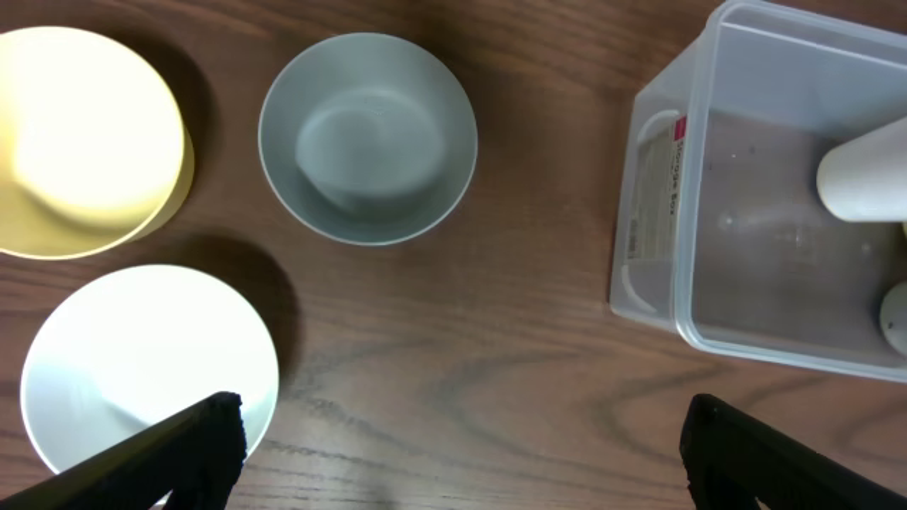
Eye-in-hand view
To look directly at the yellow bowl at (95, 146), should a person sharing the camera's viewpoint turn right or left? Left.
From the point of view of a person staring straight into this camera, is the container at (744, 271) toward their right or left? Left.
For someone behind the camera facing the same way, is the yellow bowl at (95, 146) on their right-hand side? No.
